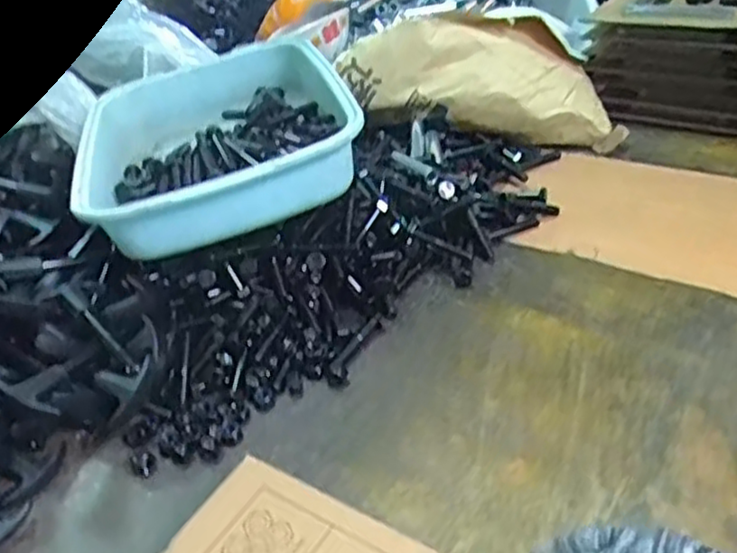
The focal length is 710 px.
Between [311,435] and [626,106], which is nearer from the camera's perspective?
[311,435]

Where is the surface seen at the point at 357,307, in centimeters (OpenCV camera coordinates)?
(-1.0, 2.7, 61.4)

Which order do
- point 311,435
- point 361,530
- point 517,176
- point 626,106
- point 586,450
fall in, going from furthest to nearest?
point 626,106
point 517,176
point 311,435
point 586,450
point 361,530

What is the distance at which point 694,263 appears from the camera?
587mm

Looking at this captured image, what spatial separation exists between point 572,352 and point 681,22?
407mm

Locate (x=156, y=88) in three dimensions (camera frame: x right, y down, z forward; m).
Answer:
(-0.227, -0.202, 0.767)

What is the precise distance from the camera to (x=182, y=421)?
0.537m

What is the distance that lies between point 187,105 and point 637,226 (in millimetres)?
488

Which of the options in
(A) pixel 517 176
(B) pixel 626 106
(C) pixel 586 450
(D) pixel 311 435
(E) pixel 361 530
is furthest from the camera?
(B) pixel 626 106

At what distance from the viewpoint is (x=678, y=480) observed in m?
0.434

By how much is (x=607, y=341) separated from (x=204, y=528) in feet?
1.039

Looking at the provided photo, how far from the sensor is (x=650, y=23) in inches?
29.28

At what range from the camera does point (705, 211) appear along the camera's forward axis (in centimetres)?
66.0

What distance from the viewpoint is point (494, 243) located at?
0.656 m

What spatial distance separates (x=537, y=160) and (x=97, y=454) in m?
0.514

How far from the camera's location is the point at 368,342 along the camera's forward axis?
0.577m

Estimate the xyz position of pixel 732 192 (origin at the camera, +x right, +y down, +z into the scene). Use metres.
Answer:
(0.346, -0.080, 0.680)

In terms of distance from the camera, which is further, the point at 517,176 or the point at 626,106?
the point at 626,106

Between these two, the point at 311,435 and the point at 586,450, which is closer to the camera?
the point at 586,450

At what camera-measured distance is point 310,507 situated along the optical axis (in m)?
0.420

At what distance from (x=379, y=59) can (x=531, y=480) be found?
501 millimetres

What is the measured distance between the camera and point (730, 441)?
447 millimetres

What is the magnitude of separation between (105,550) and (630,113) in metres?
0.692
